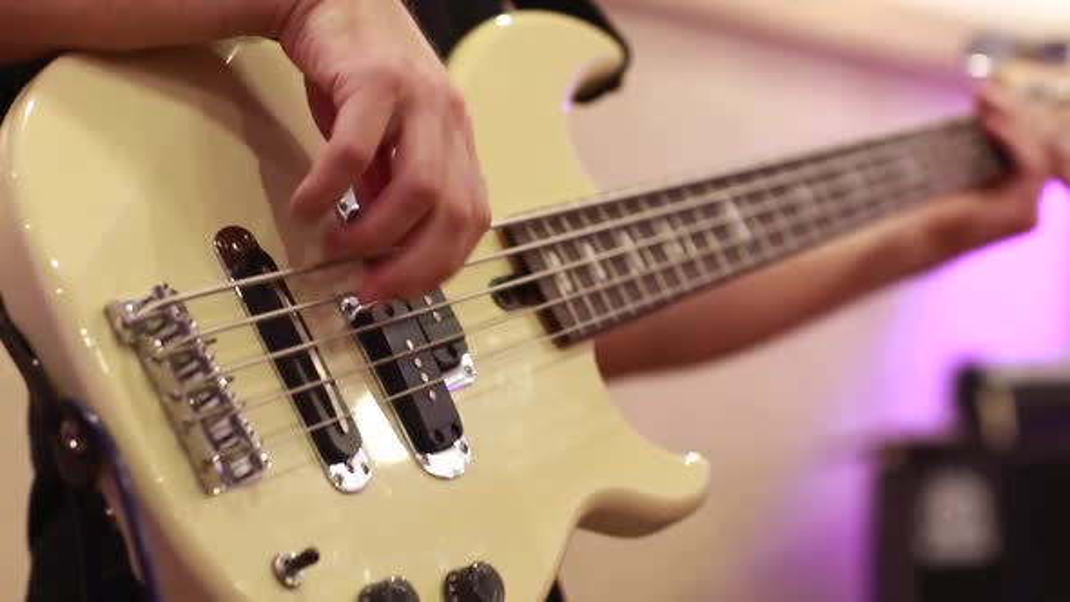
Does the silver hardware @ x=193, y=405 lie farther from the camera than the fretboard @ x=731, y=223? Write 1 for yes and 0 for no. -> 0
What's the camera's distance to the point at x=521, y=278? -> 113.0 centimeters.
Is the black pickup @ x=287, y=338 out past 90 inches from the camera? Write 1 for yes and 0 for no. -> 0
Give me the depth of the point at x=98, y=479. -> 90.2 centimeters.
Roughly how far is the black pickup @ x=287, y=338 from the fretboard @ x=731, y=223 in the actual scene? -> 47.3 centimeters.
